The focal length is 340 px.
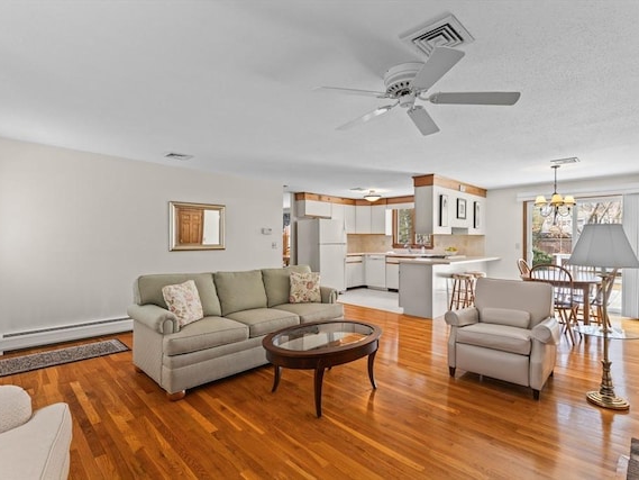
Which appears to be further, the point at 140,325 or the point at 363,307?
the point at 363,307

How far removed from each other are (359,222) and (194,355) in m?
6.48

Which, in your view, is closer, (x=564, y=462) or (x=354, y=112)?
(x=564, y=462)

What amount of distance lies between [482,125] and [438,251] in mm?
4944

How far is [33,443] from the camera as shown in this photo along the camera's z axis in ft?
4.13

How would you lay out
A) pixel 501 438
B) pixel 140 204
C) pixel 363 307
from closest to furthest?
pixel 501 438, pixel 140 204, pixel 363 307

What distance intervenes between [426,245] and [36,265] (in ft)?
23.1

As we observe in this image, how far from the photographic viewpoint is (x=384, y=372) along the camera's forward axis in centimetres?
320

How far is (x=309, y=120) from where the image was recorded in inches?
121

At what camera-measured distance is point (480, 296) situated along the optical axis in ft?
10.9

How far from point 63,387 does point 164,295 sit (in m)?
1.08

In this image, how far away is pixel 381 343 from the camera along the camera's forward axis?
161 inches

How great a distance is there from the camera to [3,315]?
12.4 feet

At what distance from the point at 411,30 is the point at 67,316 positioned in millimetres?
4708

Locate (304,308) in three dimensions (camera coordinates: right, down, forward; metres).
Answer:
(-0.16, 0.76, 3.79)

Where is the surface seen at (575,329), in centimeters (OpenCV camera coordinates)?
(263, 92, 343)

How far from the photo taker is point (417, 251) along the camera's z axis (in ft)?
26.6

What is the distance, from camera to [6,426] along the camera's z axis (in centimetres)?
137

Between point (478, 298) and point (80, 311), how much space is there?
15.2 ft

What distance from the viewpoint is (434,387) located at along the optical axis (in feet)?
9.41

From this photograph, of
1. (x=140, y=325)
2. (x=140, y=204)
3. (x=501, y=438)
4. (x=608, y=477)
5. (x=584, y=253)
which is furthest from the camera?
(x=140, y=204)

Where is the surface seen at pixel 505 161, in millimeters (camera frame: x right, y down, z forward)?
(2510, -1057, 4519)

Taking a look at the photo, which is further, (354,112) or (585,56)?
(354,112)
